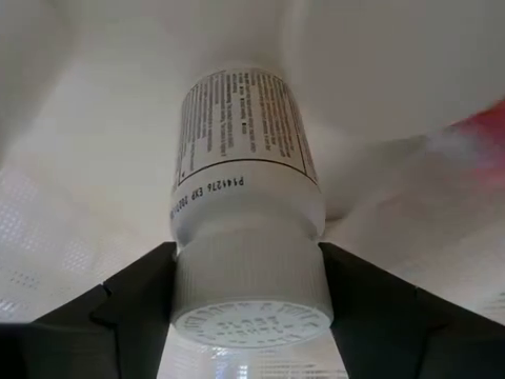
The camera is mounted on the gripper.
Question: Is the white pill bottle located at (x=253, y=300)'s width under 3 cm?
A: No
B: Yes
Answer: A

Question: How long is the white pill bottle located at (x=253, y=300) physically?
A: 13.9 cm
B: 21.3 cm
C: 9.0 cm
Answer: C

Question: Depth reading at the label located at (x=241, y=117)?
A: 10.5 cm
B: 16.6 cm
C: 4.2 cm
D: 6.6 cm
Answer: A

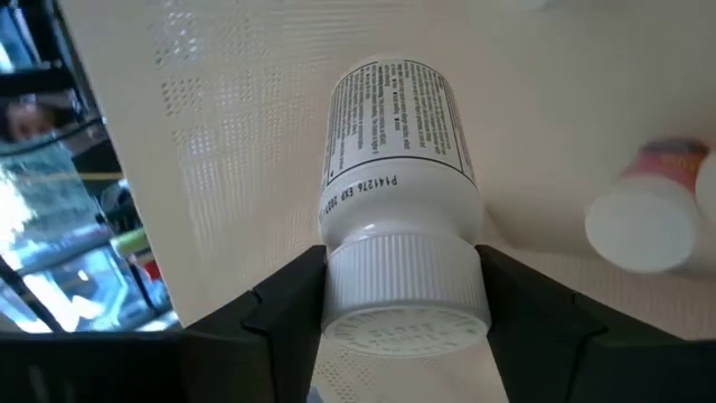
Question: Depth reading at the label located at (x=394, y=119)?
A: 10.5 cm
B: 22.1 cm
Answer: A

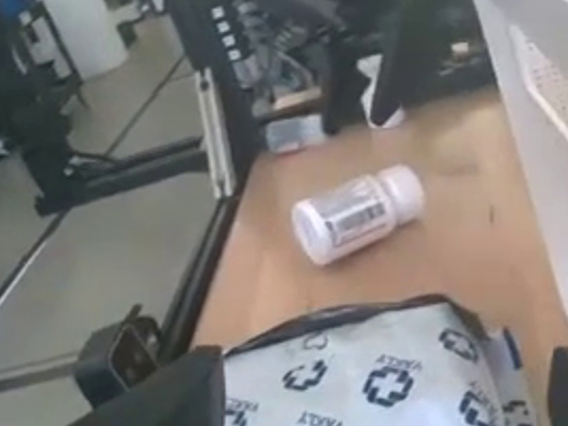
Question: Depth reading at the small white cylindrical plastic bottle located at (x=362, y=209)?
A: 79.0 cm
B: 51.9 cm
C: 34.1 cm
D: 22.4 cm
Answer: B

